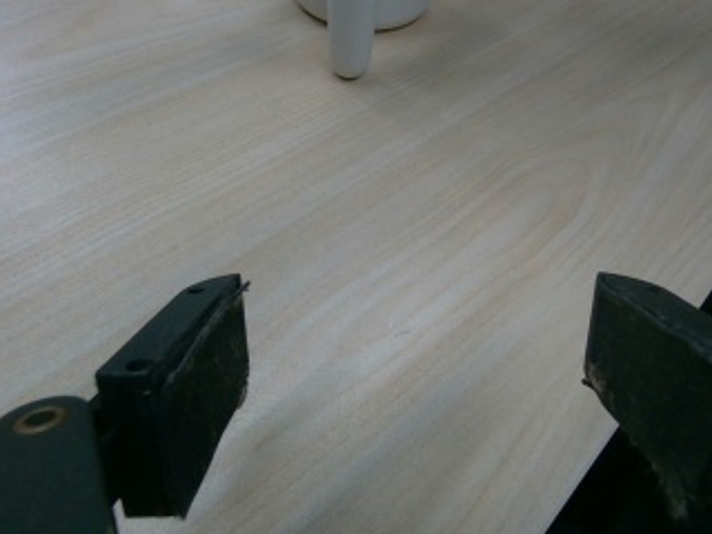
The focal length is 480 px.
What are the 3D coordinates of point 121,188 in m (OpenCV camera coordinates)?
(-0.077, -0.026, 0.162)

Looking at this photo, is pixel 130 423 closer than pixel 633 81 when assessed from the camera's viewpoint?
Yes

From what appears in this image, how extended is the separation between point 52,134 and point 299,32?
11.4cm

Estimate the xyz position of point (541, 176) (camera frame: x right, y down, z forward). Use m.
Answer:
(0.072, -0.035, 0.182)

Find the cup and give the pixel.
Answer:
(359, 12)

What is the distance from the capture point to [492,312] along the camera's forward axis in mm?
145

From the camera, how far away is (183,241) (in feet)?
0.496

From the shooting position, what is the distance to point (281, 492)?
0.112 meters

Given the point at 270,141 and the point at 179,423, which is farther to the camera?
the point at 270,141

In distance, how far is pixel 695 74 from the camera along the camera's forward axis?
9.35 inches

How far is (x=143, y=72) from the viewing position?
0.650 ft

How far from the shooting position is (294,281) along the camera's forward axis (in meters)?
0.146

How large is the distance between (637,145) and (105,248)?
0.207m

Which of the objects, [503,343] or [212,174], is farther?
[212,174]

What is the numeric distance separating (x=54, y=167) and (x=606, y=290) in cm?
17.0

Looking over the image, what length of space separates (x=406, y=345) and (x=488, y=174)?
0.080 meters

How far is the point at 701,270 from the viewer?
0.533 feet

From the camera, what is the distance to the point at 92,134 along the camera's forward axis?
0.575ft
